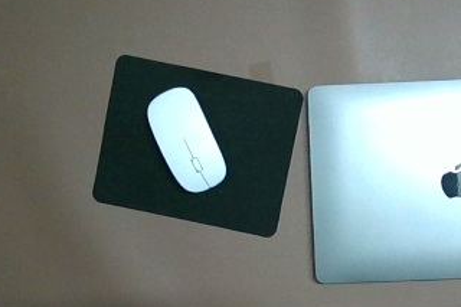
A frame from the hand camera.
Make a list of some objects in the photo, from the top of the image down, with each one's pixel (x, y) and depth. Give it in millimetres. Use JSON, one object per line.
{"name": "black mouse pad", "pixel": [254, 124], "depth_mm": 600}
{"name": "white computer mouse", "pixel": [180, 128], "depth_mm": 583}

